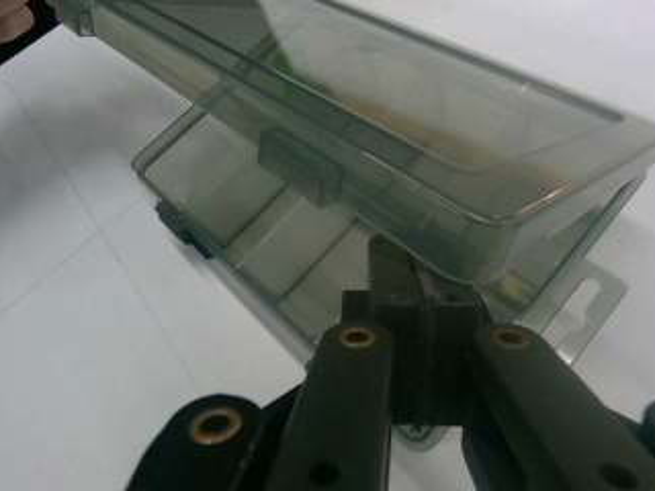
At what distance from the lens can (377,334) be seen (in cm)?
7.2

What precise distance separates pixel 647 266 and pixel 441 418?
146mm

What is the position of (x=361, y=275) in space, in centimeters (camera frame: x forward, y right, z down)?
(21.0, 1.6, 1.4)

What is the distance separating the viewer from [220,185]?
0.227 meters

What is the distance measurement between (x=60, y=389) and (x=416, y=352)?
0.754 ft

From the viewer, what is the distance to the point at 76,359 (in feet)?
0.806

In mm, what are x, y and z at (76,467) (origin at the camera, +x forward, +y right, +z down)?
(217, -116, 103)

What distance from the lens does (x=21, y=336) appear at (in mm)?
266

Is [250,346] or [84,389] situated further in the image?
[84,389]

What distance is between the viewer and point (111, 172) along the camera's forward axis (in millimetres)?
306

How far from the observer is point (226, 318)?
226 mm

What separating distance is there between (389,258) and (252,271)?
12.2cm

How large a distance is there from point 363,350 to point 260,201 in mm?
180

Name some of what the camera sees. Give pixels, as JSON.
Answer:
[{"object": "divided tray", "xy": [271, 240]}]

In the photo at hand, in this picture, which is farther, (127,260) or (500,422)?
(127,260)

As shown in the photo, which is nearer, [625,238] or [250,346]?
[625,238]

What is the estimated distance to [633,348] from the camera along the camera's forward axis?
0.159 meters

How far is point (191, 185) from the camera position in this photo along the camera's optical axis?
0.748ft
